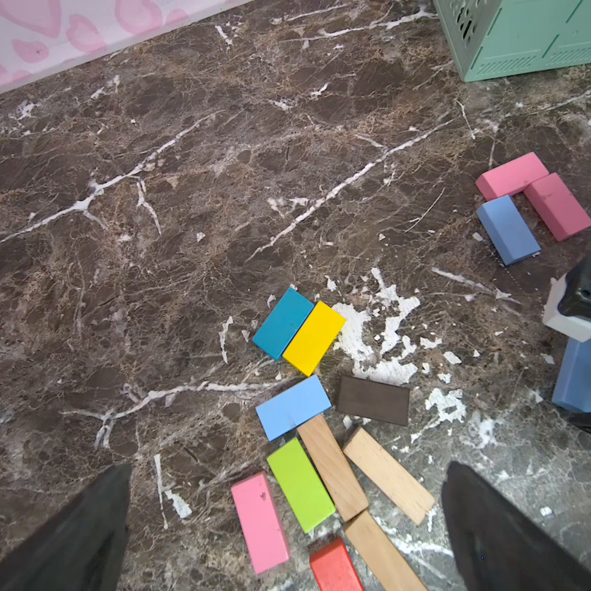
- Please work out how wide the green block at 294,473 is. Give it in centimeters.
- 3.0 cm
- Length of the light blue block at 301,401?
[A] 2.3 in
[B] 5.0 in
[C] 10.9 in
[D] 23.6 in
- [A]
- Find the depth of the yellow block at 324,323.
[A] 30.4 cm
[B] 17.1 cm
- [A]
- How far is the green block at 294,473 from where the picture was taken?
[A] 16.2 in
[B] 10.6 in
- [B]
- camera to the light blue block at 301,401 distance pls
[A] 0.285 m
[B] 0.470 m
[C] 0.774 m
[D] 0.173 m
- [A]
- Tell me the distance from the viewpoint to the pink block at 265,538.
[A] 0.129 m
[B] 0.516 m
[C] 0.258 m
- [C]
